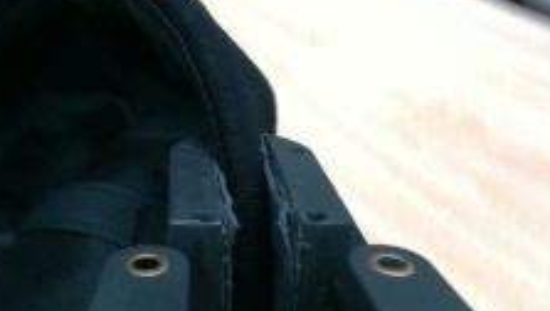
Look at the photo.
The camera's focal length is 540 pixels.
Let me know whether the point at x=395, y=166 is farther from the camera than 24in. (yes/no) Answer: no
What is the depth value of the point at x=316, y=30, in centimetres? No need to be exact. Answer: 39cm
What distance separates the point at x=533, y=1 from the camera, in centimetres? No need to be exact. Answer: 161cm
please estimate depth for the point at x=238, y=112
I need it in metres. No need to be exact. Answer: 0.10m
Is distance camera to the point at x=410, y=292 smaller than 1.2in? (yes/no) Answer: no
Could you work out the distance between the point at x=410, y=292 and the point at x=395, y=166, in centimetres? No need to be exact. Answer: 24cm
